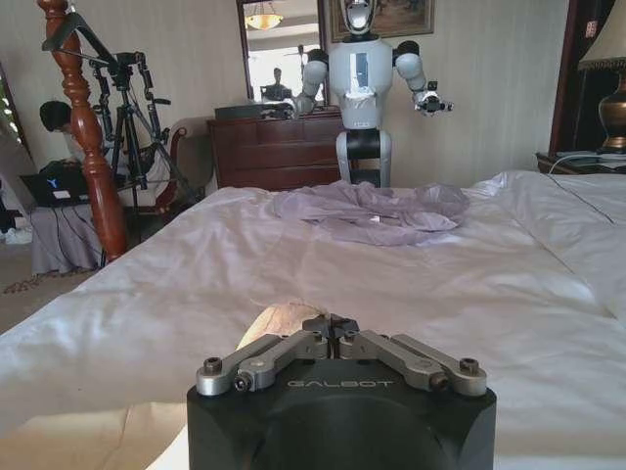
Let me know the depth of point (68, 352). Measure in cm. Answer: ~61 cm
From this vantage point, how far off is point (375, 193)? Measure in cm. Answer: ~124 cm
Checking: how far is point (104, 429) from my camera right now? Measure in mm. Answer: ~458 mm
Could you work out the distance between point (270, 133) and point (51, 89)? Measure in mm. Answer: ~2299 mm
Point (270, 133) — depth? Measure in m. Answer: ~2.97 m
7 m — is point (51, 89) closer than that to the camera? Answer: yes
